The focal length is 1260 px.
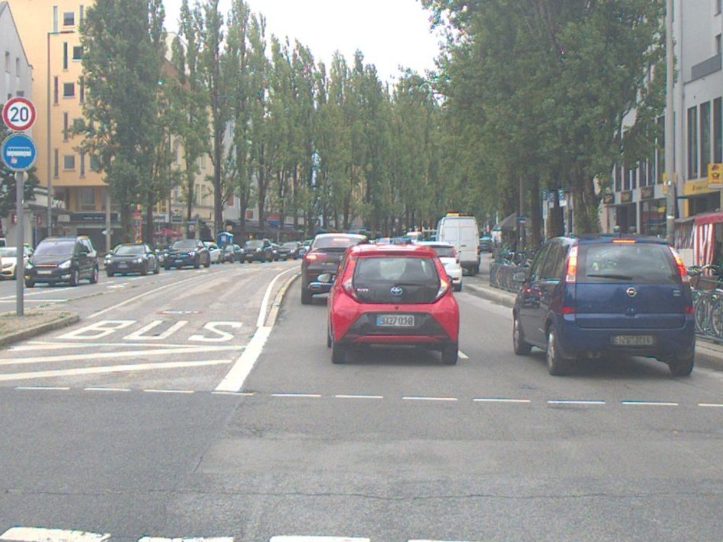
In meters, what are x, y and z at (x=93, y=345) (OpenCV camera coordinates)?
(-3.88, 1.03, 18.16)

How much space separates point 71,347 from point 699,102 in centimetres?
5121

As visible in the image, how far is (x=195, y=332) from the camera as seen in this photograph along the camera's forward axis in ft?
68.5

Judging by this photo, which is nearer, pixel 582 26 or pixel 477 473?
pixel 477 473

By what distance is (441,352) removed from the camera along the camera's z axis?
15.7 meters

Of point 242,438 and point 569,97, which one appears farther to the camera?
point 569,97

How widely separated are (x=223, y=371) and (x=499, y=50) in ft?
127

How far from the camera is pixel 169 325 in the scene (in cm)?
2236

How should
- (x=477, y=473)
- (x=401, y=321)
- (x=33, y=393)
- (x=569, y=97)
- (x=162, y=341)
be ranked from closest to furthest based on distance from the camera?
(x=477, y=473) → (x=33, y=393) → (x=401, y=321) → (x=162, y=341) → (x=569, y=97)

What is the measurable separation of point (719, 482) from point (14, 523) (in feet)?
14.6

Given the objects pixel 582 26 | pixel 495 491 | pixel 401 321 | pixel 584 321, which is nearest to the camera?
pixel 495 491

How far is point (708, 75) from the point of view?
61.7m

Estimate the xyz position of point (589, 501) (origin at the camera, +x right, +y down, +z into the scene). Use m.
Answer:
(1.36, 1.31, 7.55)

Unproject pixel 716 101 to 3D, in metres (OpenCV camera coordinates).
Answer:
(17.26, -7.85, 61.00)

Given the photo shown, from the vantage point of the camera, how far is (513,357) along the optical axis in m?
16.9

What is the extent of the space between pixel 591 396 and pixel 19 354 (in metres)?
8.07

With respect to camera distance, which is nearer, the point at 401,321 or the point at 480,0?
the point at 401,321

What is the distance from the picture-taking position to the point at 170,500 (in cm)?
754

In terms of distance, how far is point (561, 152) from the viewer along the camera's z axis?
51968mm

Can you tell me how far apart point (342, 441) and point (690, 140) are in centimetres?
5889

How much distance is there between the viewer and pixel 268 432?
403 inches

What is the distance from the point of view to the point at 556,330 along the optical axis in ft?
48.1

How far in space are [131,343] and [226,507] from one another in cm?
1177
